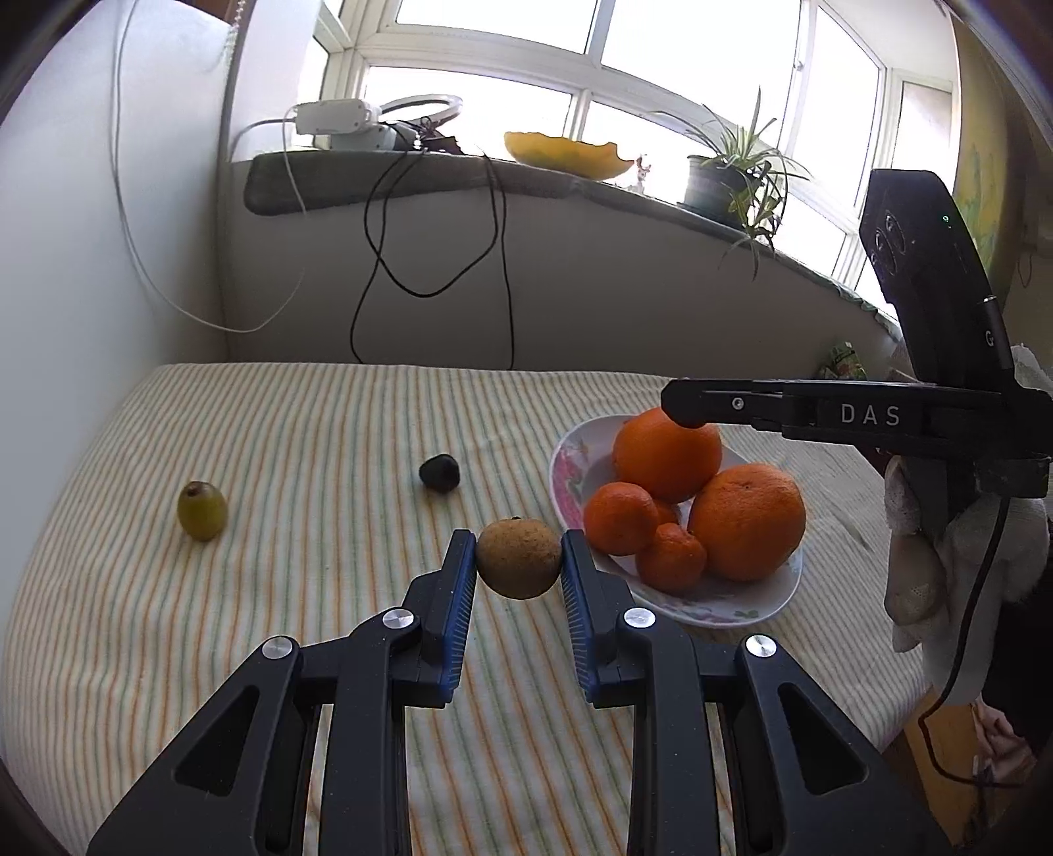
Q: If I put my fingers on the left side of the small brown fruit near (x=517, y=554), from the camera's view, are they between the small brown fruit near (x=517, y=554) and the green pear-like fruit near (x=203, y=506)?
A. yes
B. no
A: A
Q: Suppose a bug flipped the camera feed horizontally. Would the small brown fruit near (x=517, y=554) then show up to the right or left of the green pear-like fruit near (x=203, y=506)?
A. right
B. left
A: B
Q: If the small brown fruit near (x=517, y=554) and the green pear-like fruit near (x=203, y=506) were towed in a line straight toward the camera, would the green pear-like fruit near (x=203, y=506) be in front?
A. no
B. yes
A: A
